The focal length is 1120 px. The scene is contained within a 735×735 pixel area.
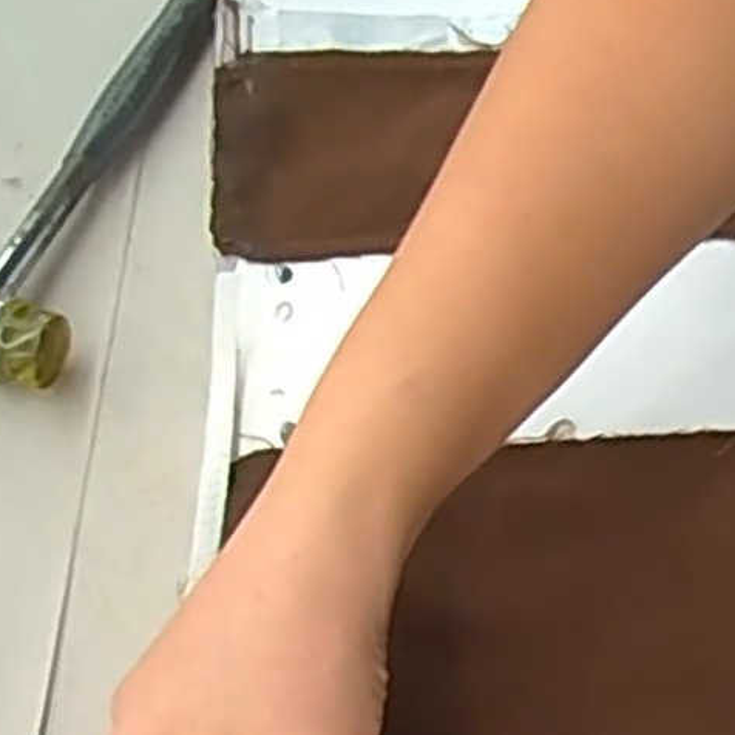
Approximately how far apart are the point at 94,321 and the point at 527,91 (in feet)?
0.65

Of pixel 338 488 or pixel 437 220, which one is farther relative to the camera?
pixel 437 220

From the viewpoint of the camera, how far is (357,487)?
25.4cm

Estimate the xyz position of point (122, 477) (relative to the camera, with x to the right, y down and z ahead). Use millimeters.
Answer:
(-80, 36, 365)

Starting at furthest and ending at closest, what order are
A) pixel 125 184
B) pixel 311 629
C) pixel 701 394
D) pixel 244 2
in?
pixel 244 2 → pixel 125 184 → pixel 701 394 → pixel 311 629

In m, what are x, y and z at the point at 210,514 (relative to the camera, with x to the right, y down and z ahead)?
(-0.049, 0.046, 0.347)

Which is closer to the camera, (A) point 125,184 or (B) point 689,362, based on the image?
(B) point 689,362

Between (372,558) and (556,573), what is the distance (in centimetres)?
11.1

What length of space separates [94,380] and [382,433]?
169mm

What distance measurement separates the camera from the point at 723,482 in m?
0.37

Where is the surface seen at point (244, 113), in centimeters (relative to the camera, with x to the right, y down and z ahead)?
(-5.2, -10.7, 47.3)

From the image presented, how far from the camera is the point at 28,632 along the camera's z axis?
32.9cm

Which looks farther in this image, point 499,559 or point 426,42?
point 426,42

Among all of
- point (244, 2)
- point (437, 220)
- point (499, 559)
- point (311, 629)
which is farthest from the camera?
point (244, 2)

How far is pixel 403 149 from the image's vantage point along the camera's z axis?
467mm

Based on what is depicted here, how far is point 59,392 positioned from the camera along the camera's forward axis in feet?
1.27

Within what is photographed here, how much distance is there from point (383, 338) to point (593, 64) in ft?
0.28

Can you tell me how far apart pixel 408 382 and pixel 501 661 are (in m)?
0.11

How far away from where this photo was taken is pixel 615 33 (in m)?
0.27

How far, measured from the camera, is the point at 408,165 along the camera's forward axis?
0.46 meters

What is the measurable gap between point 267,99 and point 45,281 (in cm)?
12.9

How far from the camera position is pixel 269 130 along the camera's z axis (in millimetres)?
470

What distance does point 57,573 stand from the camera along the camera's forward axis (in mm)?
342
